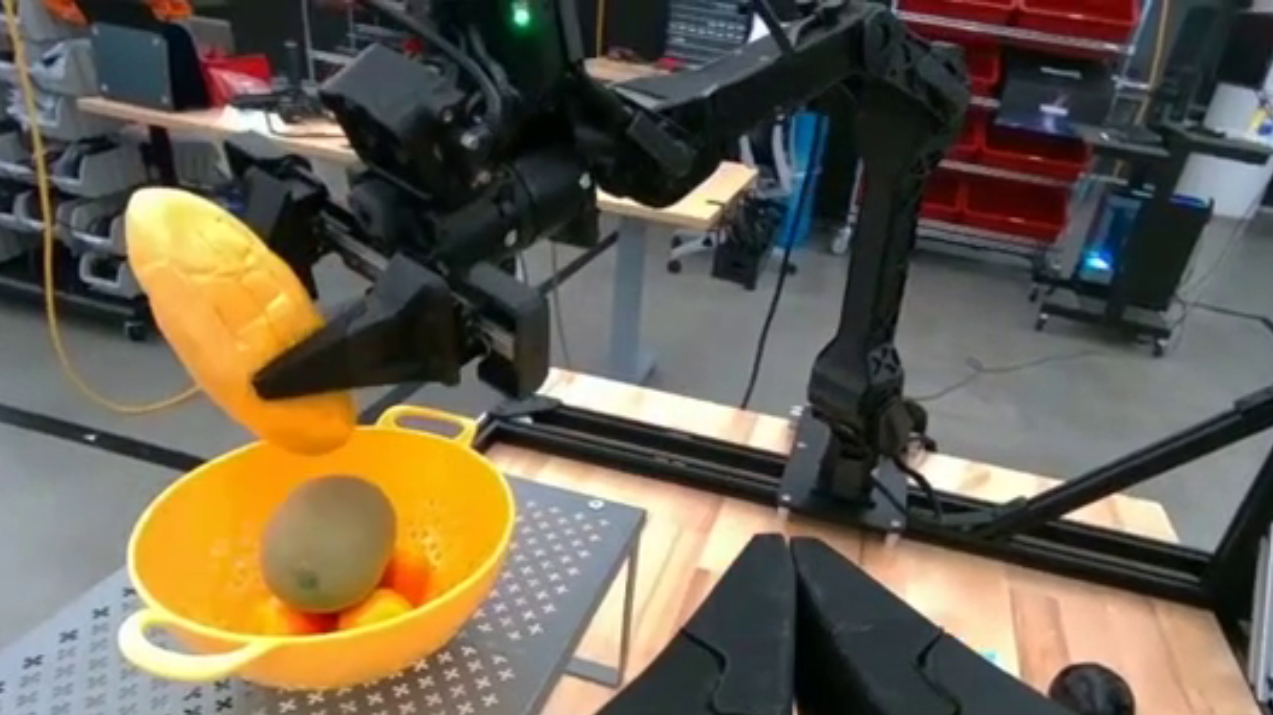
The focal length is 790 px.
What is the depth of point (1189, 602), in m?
0.73
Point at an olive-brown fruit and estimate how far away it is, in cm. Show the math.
Position in the image: (329, 539)
Edges: (328, 477), (328, 612)
Size in pixels = 612 - 477 = 135 px
Real size ≈ 5.8 cm
Distance from the camera = focal length * real size / size in pixels = 790 * 5.8 / 135 = 33.9 cm
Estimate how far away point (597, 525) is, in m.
0.47
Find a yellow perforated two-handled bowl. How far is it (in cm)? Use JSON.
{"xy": [194, 547], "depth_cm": 34.4}
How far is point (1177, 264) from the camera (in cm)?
362.0
